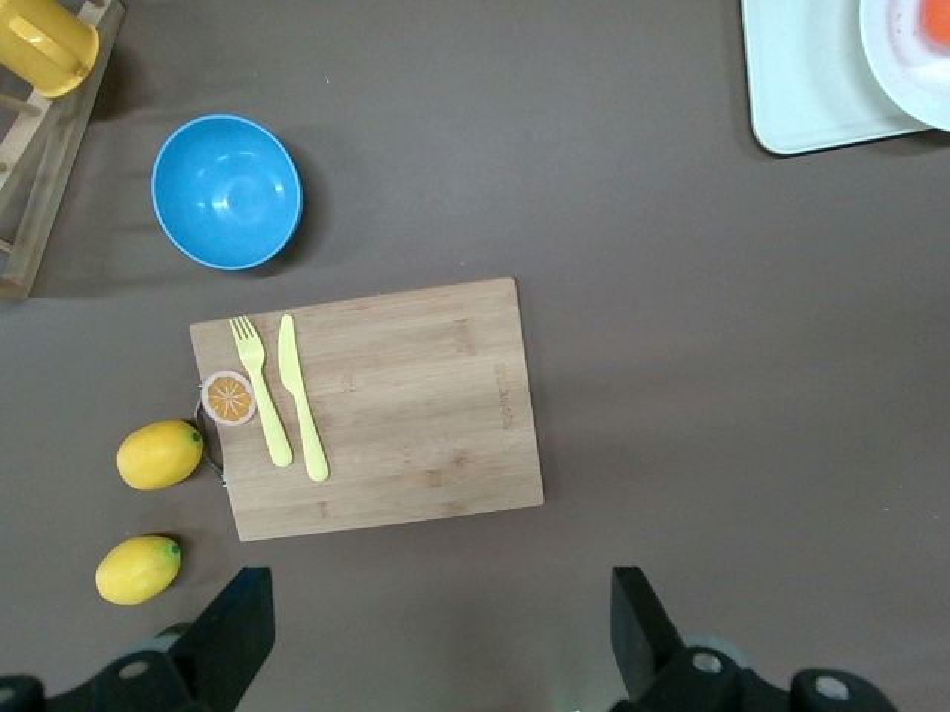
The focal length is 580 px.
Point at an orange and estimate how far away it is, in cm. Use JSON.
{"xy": [229, 401], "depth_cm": 58.2}
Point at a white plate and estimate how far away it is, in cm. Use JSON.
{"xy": [909, 63], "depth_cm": 52.9}
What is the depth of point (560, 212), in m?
0.56
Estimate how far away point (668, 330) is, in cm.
57.8
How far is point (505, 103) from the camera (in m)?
0.55
